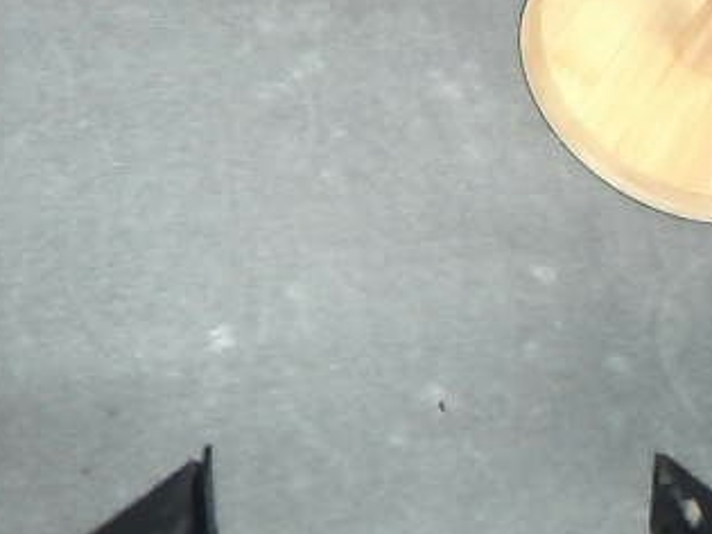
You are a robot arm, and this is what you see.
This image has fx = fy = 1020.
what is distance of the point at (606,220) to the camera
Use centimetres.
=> 40.7 centimetres, roughly.
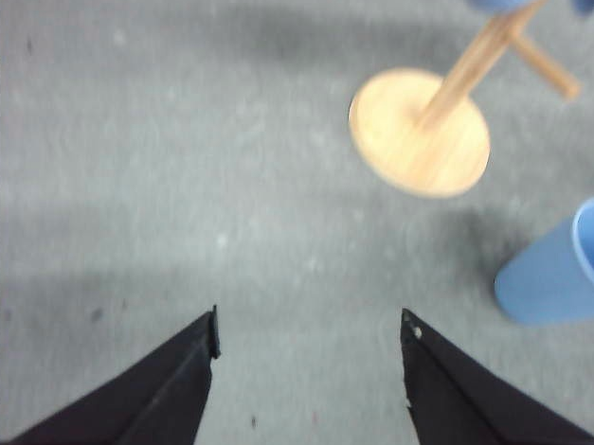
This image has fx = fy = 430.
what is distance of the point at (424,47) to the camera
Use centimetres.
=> 51.0 centimetres, roughly.
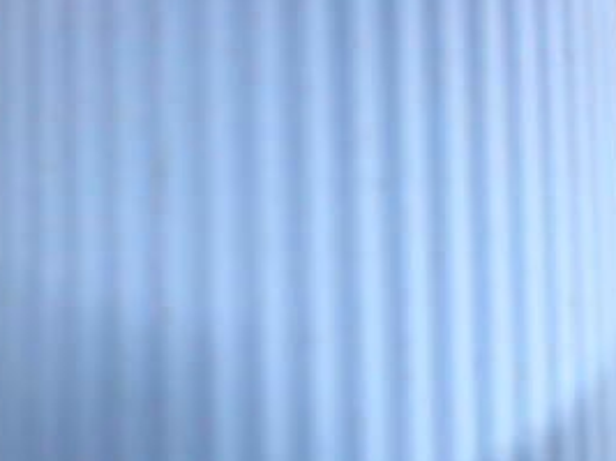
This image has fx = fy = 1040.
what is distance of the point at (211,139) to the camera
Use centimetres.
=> 7.6 centimetres, roughly.
